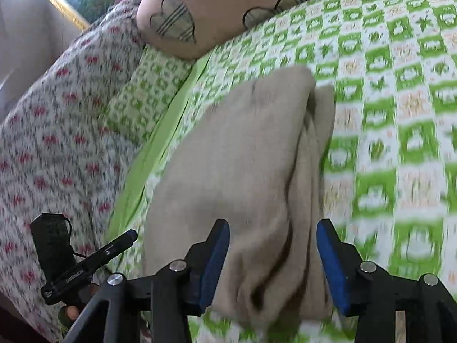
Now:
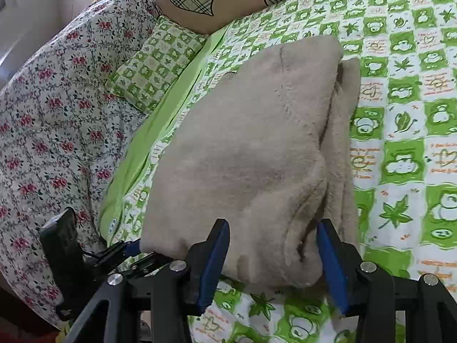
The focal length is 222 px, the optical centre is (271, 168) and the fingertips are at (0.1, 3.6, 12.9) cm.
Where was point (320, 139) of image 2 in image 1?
[287, 184]
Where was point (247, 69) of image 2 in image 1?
[226, 103]
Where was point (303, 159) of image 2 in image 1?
[270, 206]
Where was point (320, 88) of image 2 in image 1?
[287, 127]
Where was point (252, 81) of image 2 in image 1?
[231, 117]
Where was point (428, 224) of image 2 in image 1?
[395, 262]
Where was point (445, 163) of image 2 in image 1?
[416, 196]
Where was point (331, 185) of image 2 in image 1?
[296, 232]
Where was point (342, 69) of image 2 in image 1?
[314, 99]
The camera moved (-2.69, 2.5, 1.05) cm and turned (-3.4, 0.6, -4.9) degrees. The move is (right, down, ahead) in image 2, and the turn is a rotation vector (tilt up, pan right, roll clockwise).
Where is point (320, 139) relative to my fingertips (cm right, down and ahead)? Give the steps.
Match in image 1: (287, 184)
Lens distortion: small
Without the rotation = (287, 184) rotated by (3.4, -0.6, 4.9) degrees = (284, 172)
Shift in x = 284 − 320 = -36 px
Pixels from centre = 284 − 271 = 13 px
Depth = (focal length × move right − pixels from centre × move ahead) / shift = (222 × (-2.69) − 13 × 1.05) / (-36) = (-597.18 − 13.65) / (-36) = -610.83 / (-36) = 17.0 cm
Right of the camera = (x − centre x) × depth / focal length = (320 − 271) × 17.0 / 222 = 3.8 cm
Down from the camera = (y − centre y) × depth / focal length = (139 − 168) × 17.0 / 222 = -2.2 cm
Offset = (right, down, depth) − fingertips = (3.8, -2.2, 17.0) − (0.1, 3.6, 12.9) = (3.7, -5.8, 4.1) cm
Would the fingertips close on that exact spot? no
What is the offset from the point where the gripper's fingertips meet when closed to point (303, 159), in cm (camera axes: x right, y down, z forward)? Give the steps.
Match in image 1: (270, 206)
Lens distortion: small
Without the rotation = (270, 206) rotated by (3.4, -0.6, 4.9) degrees = (265, 192)
Shift in x = 265 − 303 = -38 px
Pixels from centre = 265 − 271 = -6 px
Depth = (focal length × move right − pixels from centre × move ahead) / shift = (222 × (-2.69) − (-6) × 1.05) / (-38) = (-597.18 − (-6.3)) / (-38) = -590.88 / (-38) = 15.5 cm
Right of the camera = (x − centre x) × depth / focal length = (303 − 271) × 15.5 / 222 = 2.2 cm
Down from the camera = (y − centre y) × depth / focal length = (159 − 168) × 15.5 / 222 = -0.6 cm
Offset = (right, down, depth) − fingertips = (2.2, -0.6, 15.5) − (0.1, 3.6, 12.9) = (2.1, -4.2, 2.6) cm
Would the fingertips close on that exact spot? no
